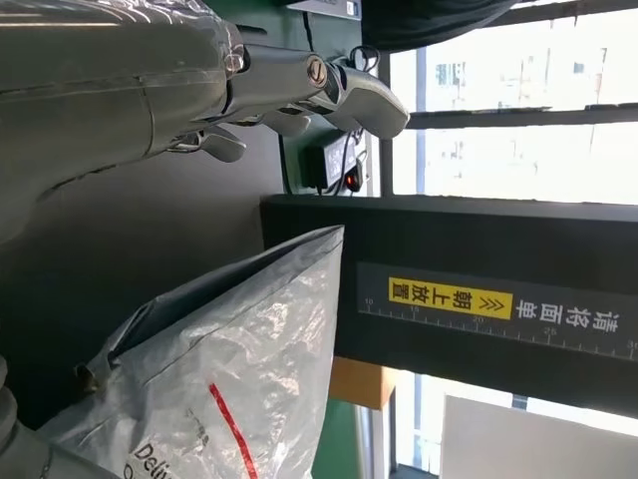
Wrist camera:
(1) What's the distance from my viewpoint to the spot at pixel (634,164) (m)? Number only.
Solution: 2.47
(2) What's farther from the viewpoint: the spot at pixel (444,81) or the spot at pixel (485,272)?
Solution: spot at pixel (444,81)
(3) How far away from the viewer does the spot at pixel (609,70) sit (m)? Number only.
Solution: 2.44
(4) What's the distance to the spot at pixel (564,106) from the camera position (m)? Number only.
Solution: 2.54
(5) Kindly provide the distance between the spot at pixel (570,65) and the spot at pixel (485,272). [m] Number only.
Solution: 2.73
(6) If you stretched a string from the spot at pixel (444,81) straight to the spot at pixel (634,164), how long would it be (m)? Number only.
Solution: 1.15
